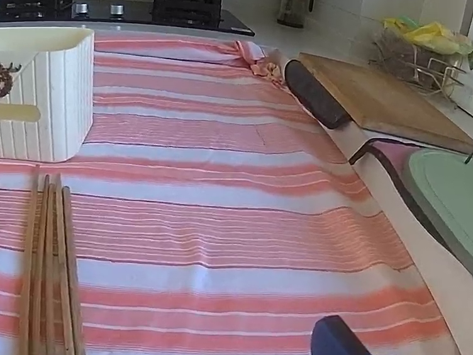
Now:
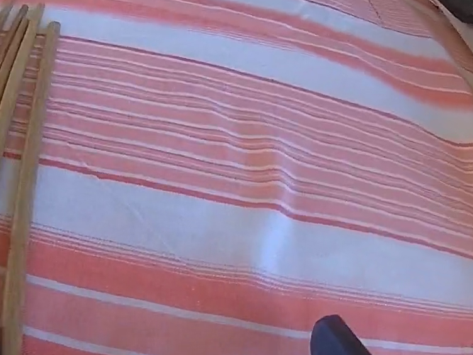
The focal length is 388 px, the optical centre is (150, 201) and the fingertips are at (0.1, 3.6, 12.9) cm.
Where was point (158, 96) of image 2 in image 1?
[132, 222]
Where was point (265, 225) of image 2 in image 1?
[194, 272]
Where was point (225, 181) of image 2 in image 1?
[172, 256]
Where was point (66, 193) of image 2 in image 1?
[94, 268]
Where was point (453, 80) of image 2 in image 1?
[316, 175]
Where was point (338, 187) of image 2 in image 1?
[234, 250]
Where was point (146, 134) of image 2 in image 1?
[129, 240]
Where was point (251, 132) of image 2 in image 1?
[184, 233]
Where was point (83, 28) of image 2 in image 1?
[85, 188]
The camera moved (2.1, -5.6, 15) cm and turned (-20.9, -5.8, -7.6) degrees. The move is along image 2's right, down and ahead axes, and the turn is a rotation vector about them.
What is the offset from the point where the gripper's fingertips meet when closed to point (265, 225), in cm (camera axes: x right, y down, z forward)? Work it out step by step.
Same point in image 1: (194, 272)
Lens distortion: small
Without the rotation = (194, 272) rotated by (20.9, 5.8, 7.6) degrees = (234, 137)
Shift in y = 137 - 225 = -88 px
Pixels from centre = 137 - 201 = -64 px
Depth = (focal length * move down - pixels from centre * move ahead) / shift = (388 * (-5.6) - (-64) * 15) / (-88) = (-2172.8 - (-960)) / (-88) = -1212.8 / (-88) = 13.8 cm
Right of the camera = (x - centre x) * depth / focal length = (265 - 150) * 13.8 / 388 = 4.1 cm
Down from the camera = (y - centre y) * depth / focal length = (225 - 201) * 13.8 / 388 = 0.9 cm
Offset = (right, down, depth) - fingertips = (4.1, 0.9, 13.8) - (0.1, 3.6, 12.9) = (4.0, -2.7, 0.9) cm
Between the fingers? no
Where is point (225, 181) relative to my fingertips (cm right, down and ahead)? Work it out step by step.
Same point in image 1: (172, 256)
Lens distortion: small
Without the rotation = (172, 256) rotated by (20.9, 5.8, 7.6) degrees = (215, 118)
Shift in y = 118 - 181 = -63 px
Pixels from centre = 118 - 201 = -83 px
Depth = (focal length * move down - pixels from centre * move ahead) / shift = (388 * (-5.6) - (-83) * 15) / (-63) = (-2172.8 - (-1245)) / (-63) = -927.8 / (-63) = 14.7 cm
Right of the camera = (x - centre x) * depth / focal length = (225 - 150) * 14.7 / 388 = 2.8 cm
Down from the camera = (y - centre y) * depth / focal length = (181 - 201) * 14.7 / 388 = -0.8 cm
Offset = (right, down, depth) - fingertips = (2.8, -0.8, 14.7) - (0.1, 3.6, 12.9) = (2.7, -4.4, 1.8) cm
Between the fingers? no
